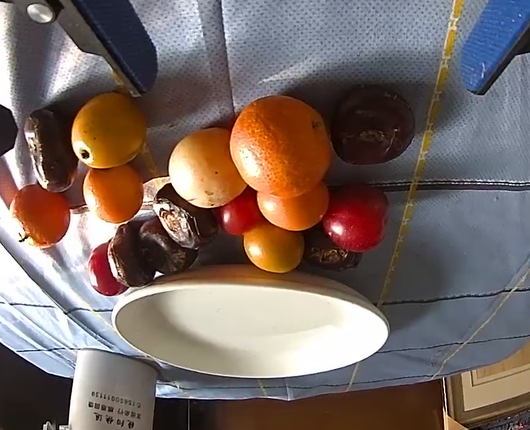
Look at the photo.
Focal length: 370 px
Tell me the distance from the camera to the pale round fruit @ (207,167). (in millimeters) 173
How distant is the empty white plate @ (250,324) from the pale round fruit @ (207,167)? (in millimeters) 233
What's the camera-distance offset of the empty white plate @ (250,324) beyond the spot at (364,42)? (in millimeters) 219
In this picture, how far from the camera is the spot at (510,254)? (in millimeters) 278
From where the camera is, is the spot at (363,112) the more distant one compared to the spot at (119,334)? No.
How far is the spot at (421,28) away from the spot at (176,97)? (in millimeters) 120
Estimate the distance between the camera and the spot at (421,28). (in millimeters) 137
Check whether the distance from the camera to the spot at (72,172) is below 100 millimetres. No.
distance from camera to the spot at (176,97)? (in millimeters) 172
